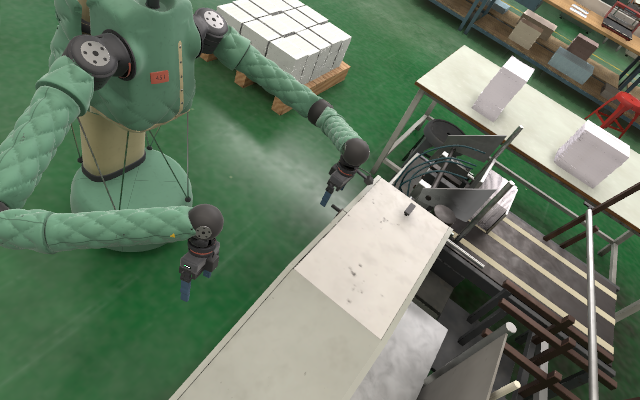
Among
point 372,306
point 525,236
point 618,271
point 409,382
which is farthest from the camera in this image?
point 618,271

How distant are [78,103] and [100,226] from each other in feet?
1.410

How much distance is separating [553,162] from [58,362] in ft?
8.219

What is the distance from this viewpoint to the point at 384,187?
142.4cm

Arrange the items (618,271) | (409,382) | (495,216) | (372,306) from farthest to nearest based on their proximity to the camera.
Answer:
(618,271) > (495,216) > (409,382) > (372,306)

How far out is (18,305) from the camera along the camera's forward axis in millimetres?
1624

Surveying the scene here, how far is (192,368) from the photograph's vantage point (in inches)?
66.35

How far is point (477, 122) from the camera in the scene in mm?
2296

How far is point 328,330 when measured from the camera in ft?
3.346

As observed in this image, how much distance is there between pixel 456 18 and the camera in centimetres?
584.1

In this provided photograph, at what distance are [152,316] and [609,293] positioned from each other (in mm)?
1992

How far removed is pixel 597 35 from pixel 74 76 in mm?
9683

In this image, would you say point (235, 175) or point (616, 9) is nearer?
point (235, 175)

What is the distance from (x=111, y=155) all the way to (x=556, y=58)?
538.4cm

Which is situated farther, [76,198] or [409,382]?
[76,198]

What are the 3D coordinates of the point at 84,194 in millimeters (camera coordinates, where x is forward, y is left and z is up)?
(1790, 1016, 24)

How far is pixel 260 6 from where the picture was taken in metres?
3.086

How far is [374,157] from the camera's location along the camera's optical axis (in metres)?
3.042

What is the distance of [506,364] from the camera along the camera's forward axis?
62.28 inches

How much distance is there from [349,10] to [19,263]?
4167mm

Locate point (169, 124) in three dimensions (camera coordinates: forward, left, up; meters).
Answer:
(2.558, 0.928, 0.465)

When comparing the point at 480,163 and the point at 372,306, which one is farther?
the point at 480,163

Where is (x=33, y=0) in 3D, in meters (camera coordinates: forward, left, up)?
(2.915, 2.012, 1.401)
